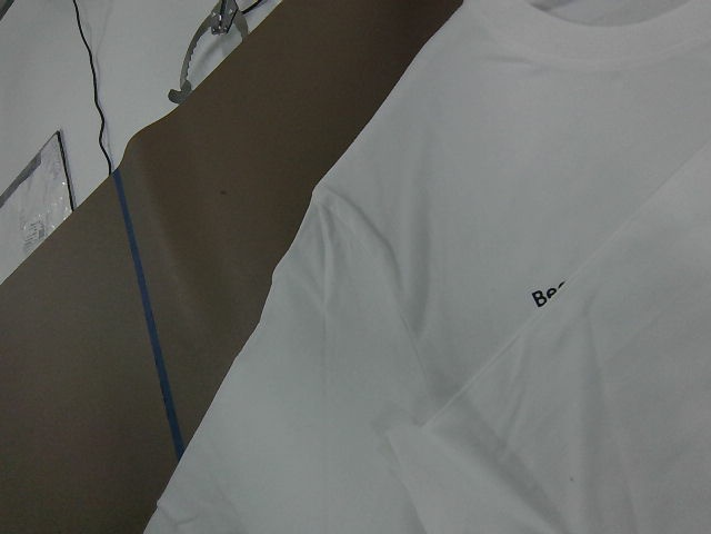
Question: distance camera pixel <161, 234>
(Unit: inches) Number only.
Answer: 18.3

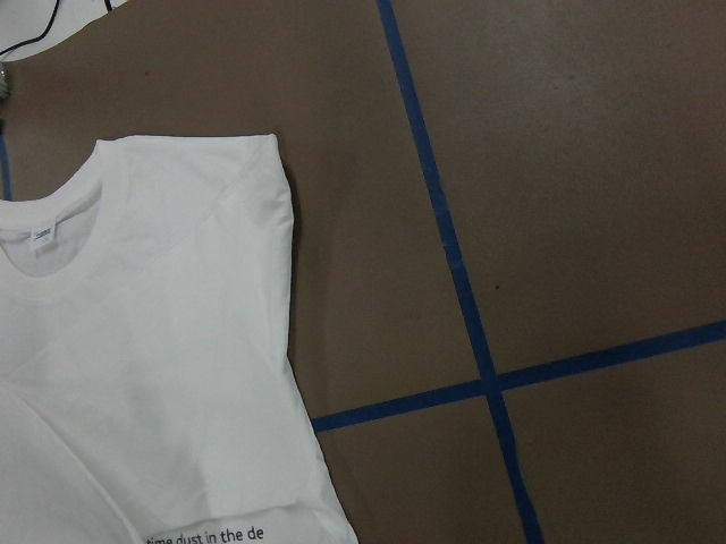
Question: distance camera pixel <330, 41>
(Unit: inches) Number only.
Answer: 15.6

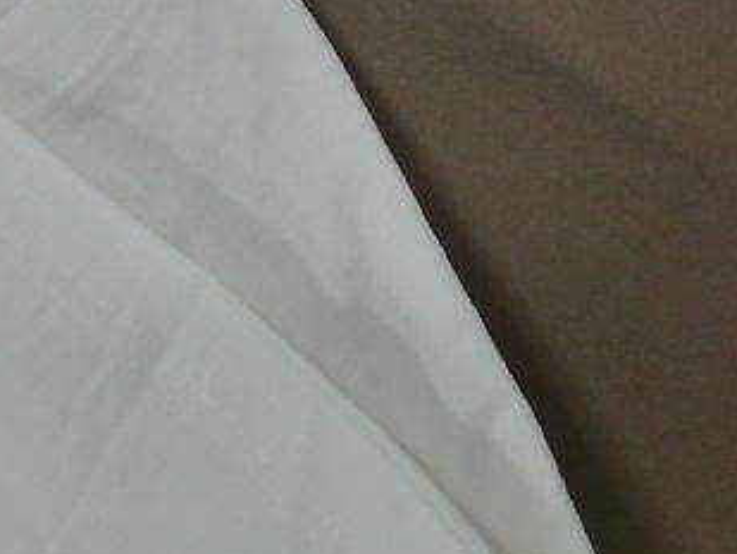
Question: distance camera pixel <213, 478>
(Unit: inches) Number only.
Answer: 8.5

